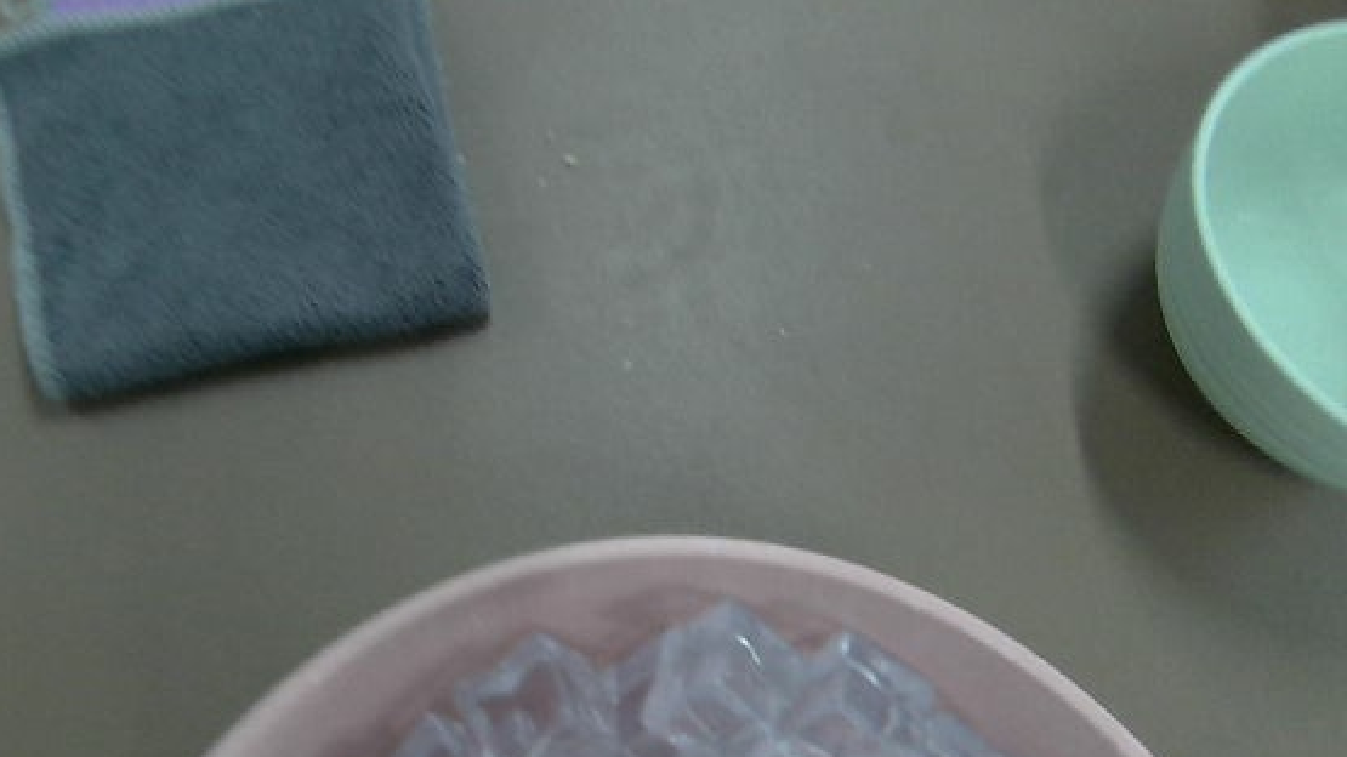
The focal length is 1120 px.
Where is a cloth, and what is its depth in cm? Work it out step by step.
Location: (231, 161)
Opposite edges: (1, 200), (446, 109)
Apparent size = √((446 − 1)² + (200 − 109)²) = 454 px
Actual size ≈ 12.7 cm
Distance from the camera = focal length × actual size ÷ apparent size = 1120 × 12.7 ÷ 454 = 31.3 cm
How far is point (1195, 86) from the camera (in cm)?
36.3
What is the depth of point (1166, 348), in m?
0.329
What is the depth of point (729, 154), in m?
0.342
